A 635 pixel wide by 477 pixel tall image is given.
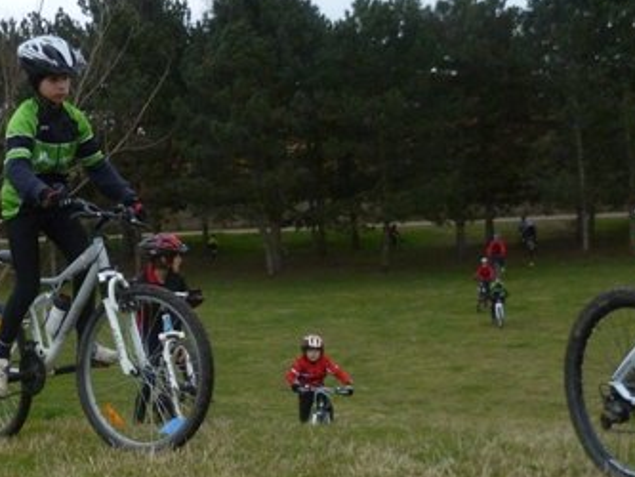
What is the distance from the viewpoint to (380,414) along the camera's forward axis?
19.7 metres

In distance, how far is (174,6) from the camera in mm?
58381

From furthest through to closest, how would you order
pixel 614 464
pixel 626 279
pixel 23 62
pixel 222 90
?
pixel 222 90, pixel 626 279, pixel 23 62, pixel 614 464

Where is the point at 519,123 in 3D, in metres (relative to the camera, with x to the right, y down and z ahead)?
(9.60, -5.51, 53.86)

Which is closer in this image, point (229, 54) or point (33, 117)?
point (33, 117)

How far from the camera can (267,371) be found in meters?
27.5

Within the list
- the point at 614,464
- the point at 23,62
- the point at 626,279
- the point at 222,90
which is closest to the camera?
the point at 614,464

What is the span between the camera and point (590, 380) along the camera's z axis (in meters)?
5.21

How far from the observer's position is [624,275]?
43806mm

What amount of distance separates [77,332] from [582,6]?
157 ft

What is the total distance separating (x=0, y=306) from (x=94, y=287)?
0.97 metres

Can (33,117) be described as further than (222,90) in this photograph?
No

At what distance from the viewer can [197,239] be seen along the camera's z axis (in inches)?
2487

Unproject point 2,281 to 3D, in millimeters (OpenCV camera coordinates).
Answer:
(-4704, 645, 16375)

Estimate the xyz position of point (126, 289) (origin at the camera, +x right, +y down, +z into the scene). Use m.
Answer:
(-0.99, 0.26, 5.74)

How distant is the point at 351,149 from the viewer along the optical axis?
49885 mm

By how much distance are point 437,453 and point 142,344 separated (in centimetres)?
162

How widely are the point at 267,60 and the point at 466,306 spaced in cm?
1714

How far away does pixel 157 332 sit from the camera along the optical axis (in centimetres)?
561

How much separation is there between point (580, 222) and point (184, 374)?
165 ft

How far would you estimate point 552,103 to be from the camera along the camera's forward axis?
171 ft

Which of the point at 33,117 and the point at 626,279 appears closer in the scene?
the point at 33,117

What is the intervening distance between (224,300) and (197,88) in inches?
424
